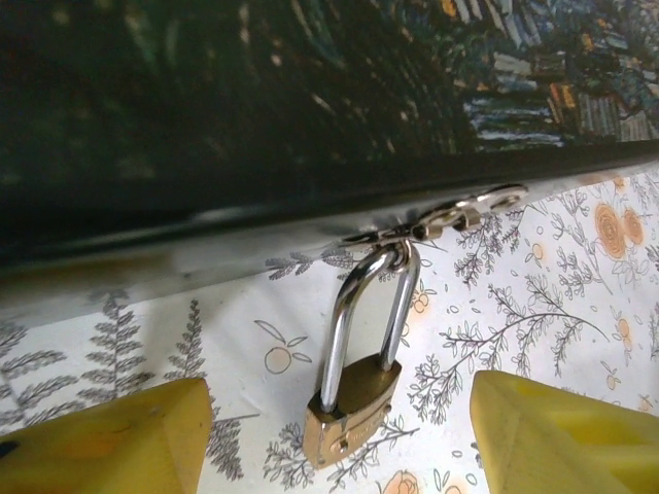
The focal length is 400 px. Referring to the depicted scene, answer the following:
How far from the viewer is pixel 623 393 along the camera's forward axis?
0.760 ft

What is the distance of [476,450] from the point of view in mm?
158

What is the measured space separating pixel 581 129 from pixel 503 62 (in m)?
0.023

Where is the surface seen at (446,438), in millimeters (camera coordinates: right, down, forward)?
(43, 72, 151)

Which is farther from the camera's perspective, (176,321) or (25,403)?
(176,321)

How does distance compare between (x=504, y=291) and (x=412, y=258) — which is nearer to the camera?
(x=412, y=258)

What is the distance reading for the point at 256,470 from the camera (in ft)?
0.365

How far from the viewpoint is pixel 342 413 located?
10.1 cm

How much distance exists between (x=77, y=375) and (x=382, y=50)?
0.319ft

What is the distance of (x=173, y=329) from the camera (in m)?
0.108

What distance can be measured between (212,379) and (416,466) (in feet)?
0.265

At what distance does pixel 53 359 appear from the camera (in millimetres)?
92

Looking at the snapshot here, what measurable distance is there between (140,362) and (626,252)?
0.311m

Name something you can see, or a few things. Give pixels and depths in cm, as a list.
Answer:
- silvery clasp [457, 214]: 6.1 cm
- padlock [348, 411]: 10.2 cm

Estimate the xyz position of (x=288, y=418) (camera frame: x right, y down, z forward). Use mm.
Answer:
(-13, 51, 120)

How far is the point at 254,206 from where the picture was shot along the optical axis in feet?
0.112

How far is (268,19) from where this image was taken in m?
0.039

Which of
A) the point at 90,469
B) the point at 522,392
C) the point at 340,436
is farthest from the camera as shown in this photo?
the point at 340,436
